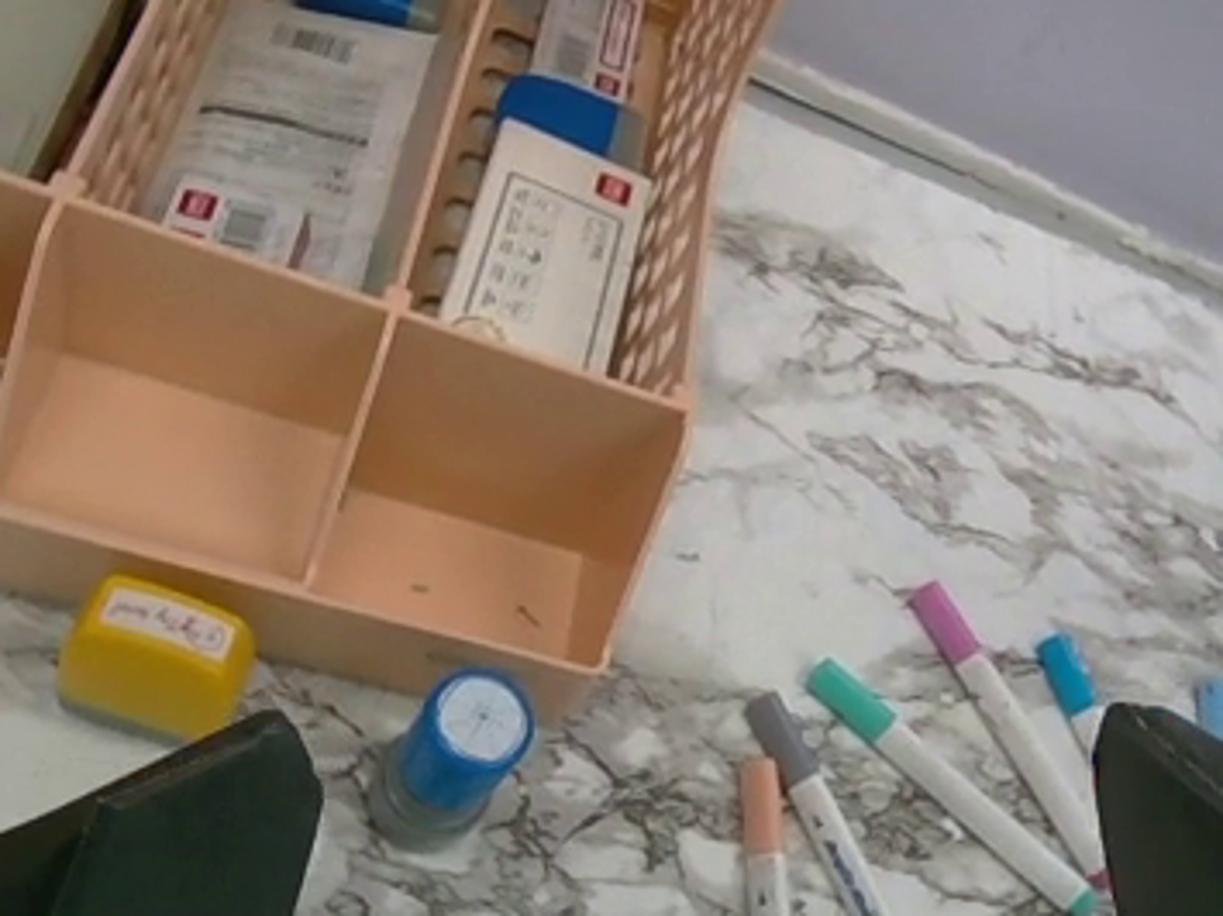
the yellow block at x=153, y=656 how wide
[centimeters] 4.1 centimeters
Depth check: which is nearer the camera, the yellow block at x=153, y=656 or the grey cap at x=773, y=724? the yellow block
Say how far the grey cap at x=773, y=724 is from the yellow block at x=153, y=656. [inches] 7.5 inches
